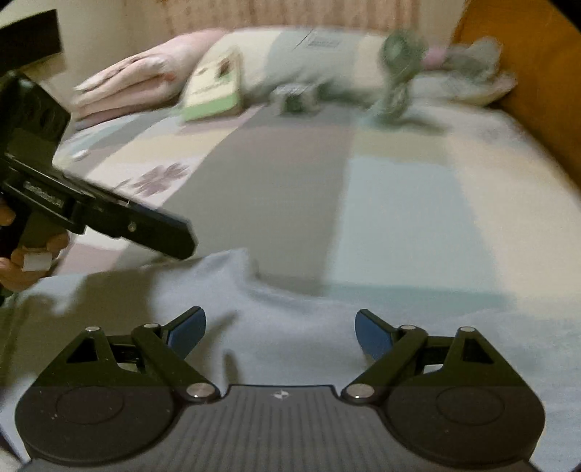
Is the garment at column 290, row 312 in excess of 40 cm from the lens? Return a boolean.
false

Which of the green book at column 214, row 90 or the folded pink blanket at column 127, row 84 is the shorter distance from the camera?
green book

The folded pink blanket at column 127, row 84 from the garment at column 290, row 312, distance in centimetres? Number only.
116.8

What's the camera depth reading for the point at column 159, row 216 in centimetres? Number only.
21.6

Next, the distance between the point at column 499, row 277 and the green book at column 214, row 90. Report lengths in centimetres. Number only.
72.6

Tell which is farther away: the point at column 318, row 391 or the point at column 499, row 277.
point at column 499, row 277

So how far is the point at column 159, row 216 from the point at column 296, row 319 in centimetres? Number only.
14.2

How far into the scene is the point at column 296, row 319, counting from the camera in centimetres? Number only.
17.9

